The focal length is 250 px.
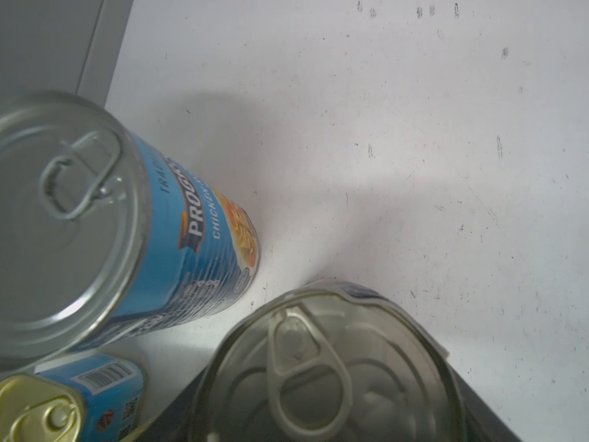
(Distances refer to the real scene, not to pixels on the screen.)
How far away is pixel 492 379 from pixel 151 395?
0.239m

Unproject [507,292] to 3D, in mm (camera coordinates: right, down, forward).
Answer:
(151, 47, 155)

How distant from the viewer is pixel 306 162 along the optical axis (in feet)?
0.645

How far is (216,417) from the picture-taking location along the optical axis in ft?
0.218

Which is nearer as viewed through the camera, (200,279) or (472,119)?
(200,279)

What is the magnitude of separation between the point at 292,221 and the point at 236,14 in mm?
187

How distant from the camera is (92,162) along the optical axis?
3.69 inches

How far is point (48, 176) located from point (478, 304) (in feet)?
0.759

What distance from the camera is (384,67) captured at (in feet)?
0.671

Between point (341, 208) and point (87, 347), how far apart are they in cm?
15.0

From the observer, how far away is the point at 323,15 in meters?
0.224

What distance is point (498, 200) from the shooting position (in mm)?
168

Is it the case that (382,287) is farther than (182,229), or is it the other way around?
(382,287)

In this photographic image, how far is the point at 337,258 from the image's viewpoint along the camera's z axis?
178 mm

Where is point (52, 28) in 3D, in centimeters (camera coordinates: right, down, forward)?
(-17.1, -12.8, 21.1)

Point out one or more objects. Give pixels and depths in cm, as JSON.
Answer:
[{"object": "gold-topped SPAM tin", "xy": [39, 413], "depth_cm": 14.5}]

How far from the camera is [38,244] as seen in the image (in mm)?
94

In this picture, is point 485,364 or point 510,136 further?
point 510,136
